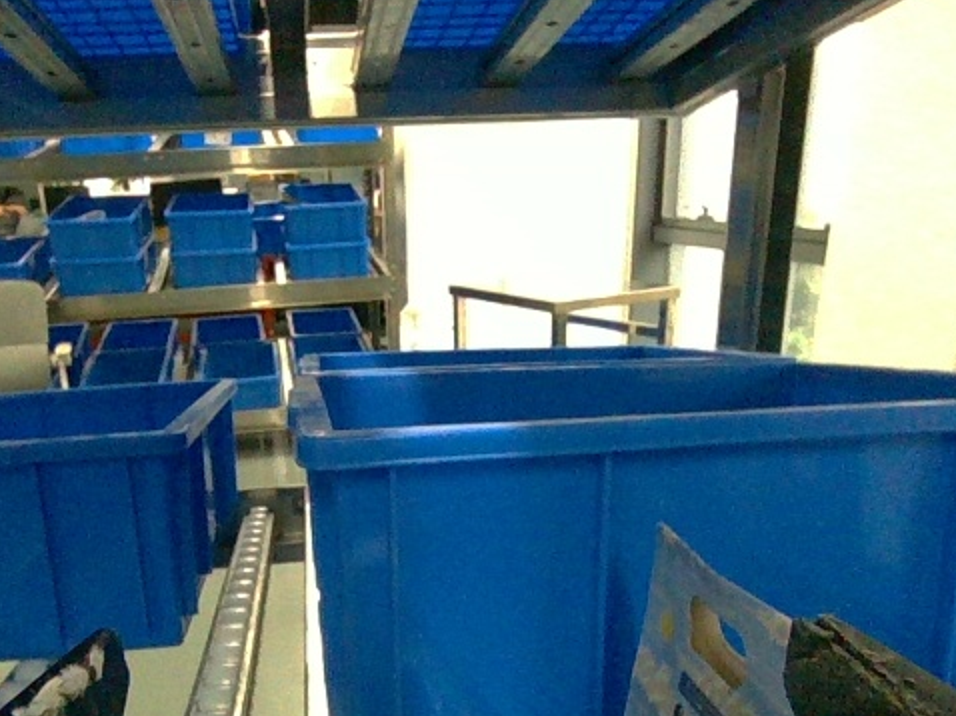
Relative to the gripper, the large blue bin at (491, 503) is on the right.
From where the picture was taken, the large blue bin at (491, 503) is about 0.37m away.
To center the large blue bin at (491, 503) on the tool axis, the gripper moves 0.04m to the right and 0.13m down.
